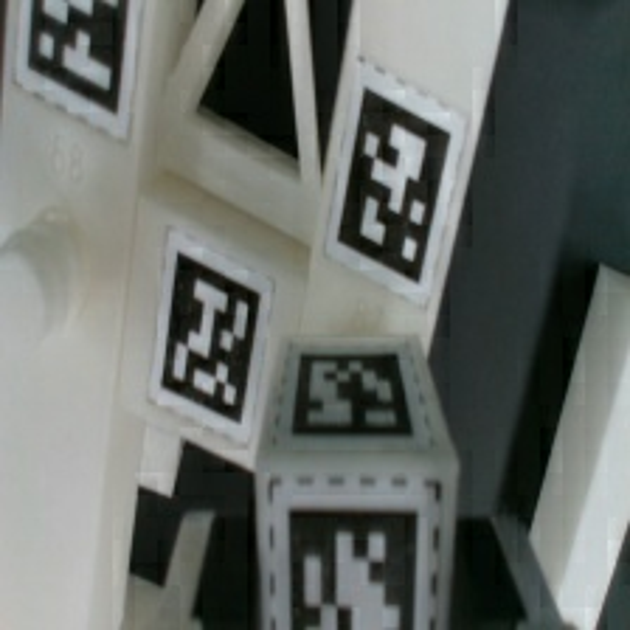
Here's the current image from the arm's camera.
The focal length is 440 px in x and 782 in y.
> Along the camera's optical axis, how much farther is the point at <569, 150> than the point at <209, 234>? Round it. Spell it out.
nine centimetres
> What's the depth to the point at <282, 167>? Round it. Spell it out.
eleven centimetres
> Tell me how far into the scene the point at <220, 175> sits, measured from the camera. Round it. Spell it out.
eleven centimetres
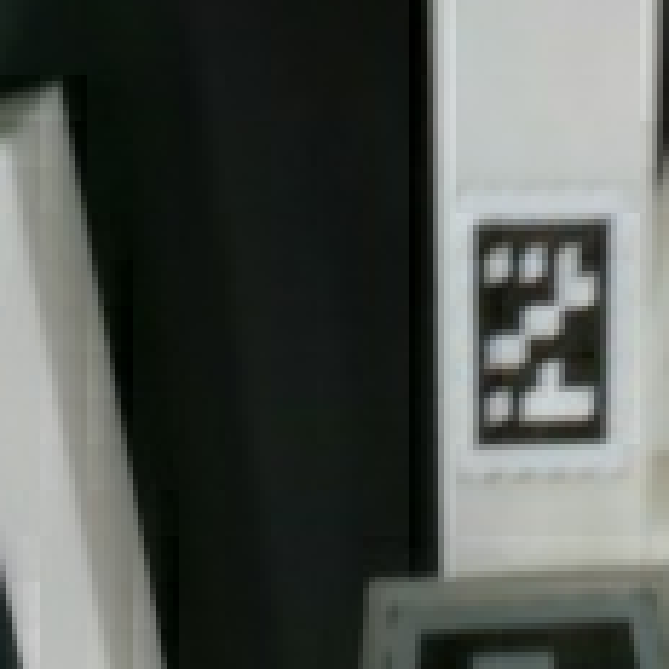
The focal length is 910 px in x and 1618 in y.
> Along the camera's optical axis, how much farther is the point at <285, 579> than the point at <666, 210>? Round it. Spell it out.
eleven centimetres
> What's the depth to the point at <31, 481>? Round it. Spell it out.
twenty-two centimetres
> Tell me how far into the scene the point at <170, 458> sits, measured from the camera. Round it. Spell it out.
twenty-five centimetres
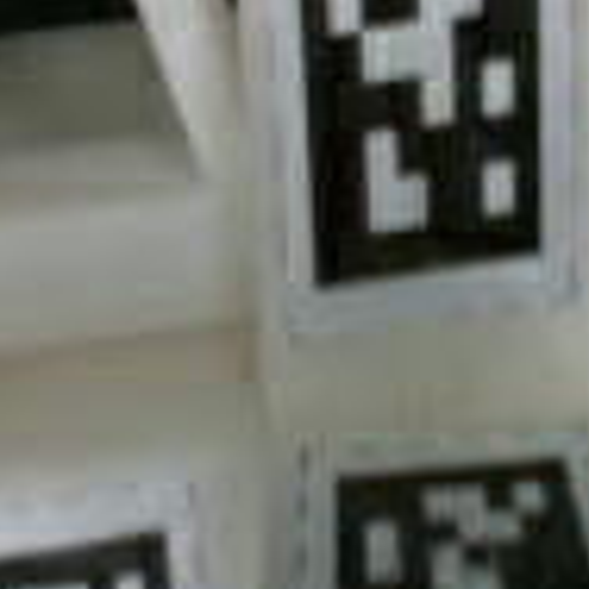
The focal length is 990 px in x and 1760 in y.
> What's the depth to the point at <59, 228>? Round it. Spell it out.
eleven centimetres
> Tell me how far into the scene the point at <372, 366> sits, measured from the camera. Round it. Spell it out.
ten centimetres
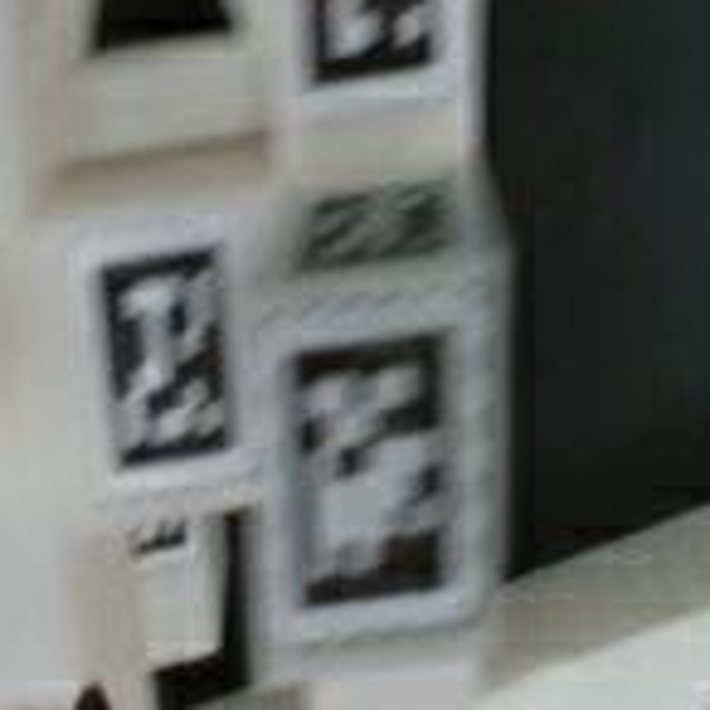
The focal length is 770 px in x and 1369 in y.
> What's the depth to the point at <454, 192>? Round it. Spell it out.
eleven centimetres
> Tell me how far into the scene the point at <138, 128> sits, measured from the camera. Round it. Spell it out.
thirteen centimetres
